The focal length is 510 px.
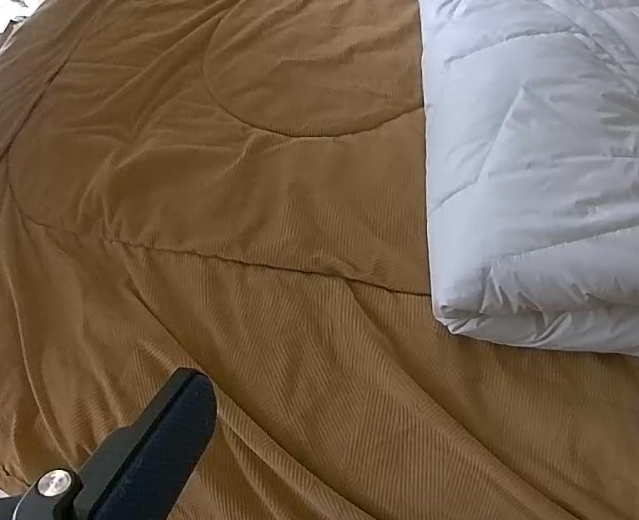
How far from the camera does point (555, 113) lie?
33.5 cm

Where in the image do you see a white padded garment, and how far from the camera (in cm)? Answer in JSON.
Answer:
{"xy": [586, 155], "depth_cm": 31.7}

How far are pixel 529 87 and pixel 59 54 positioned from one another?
1.922 ft

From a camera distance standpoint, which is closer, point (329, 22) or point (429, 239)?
point (429, 239)

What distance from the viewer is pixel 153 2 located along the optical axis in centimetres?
61.2

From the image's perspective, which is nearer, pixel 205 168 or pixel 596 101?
pixel 596 101

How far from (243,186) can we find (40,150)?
26.8 cm

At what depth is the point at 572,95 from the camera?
33.7 centimetres

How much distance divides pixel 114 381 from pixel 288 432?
0.153 meters

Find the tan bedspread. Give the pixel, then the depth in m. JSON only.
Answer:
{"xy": [240, 97], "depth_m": 0.507}

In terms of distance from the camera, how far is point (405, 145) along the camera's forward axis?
44.3 cm

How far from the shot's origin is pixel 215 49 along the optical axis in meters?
0.547

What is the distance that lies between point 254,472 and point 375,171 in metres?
0.259

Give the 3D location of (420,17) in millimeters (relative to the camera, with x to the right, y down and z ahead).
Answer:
(91, -237, 466)

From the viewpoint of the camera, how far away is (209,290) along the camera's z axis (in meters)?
0.415

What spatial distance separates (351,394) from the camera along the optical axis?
355 millimetres

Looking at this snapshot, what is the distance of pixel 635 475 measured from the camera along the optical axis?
0.295 meters

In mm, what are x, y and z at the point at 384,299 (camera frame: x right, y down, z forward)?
(47, 29, 385)
